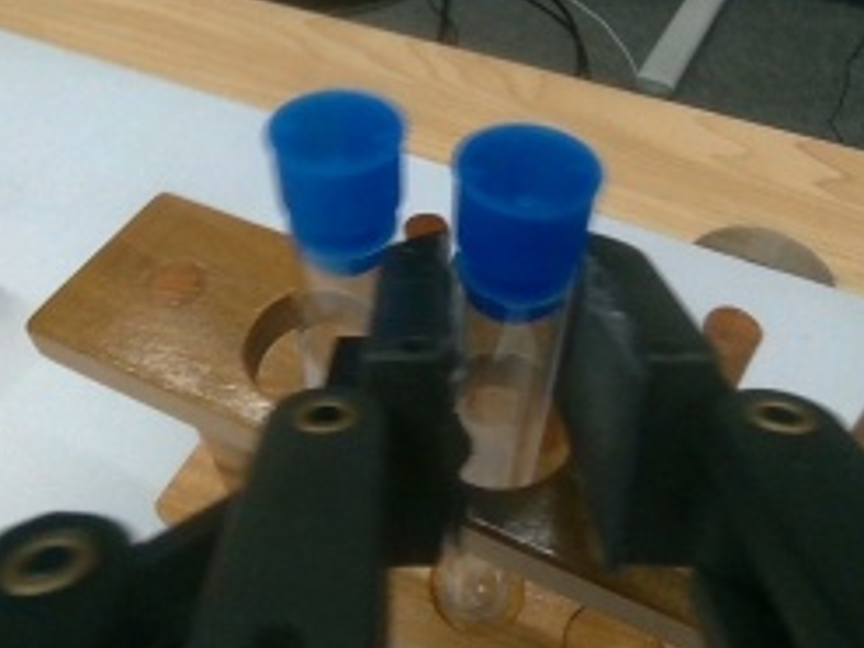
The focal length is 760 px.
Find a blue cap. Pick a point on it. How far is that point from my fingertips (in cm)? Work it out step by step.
Where the fingertips would meet: pixel (492, 302), depth ≈ 11.2 cm
Blue cap: pixel (529, 173), depth ≈ 7.1 cm
Forward = object depth - fingertip depth = 7.1 - 11.2 = -4.1 cm
Right of the fingertips ≈ 0.0 cm
Down from the fingertips ≈ -1.4 cm
Total distance = sqrt(forward^2 + right^2 + down^2) = sqrt((-4.1)^2 + 0.0^2 + (-1.4)^2) = 4.3 cm
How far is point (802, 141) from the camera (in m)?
0.304
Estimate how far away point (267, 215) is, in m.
0.258
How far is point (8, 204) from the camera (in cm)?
26.6
